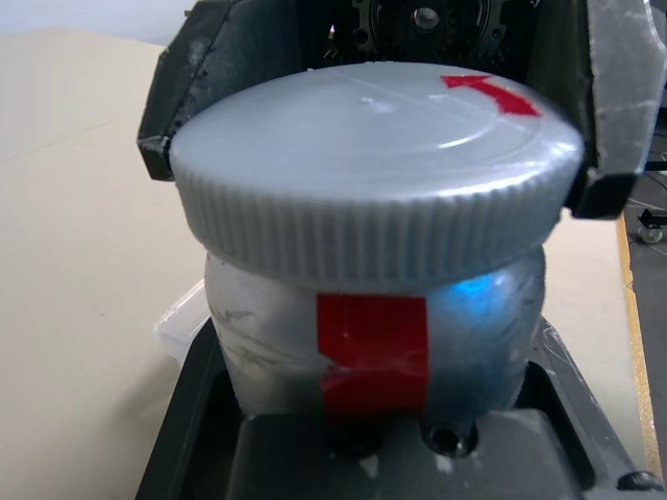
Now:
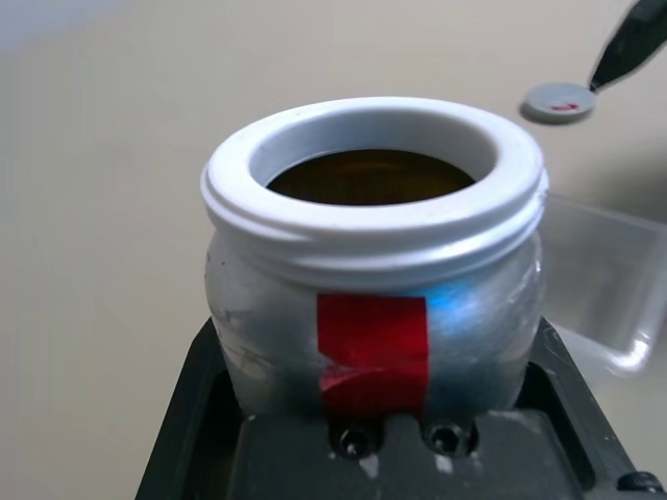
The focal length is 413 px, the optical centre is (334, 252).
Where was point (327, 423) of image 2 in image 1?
on the gripper
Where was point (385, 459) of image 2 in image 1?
on the gripper
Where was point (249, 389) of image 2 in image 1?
on the gripper
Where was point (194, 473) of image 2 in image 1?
on the gripper
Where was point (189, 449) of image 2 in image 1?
on the gripper
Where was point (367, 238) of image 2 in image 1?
moved
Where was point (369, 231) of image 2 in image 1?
moved
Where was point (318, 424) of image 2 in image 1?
on the gripper
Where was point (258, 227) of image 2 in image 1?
moved
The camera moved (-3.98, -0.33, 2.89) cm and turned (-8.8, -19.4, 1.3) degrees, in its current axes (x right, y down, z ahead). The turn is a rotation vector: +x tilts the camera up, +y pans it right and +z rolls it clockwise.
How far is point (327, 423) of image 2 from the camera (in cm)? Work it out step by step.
In image 1: it moves with the camera, so can't triangulate
Depth ~ 6.4 cm
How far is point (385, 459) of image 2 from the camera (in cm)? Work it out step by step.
In image 1: it moves with the camera, so can't triangulate
Depth ~ 5.7 cm
